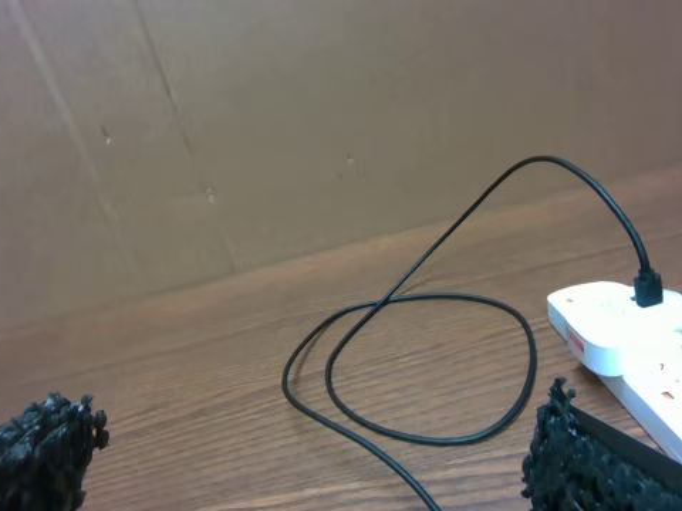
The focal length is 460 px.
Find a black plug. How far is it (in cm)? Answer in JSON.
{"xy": [647, 283], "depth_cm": 31.5}
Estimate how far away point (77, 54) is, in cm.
55.1
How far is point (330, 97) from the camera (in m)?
0.564
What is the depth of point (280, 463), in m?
0.329
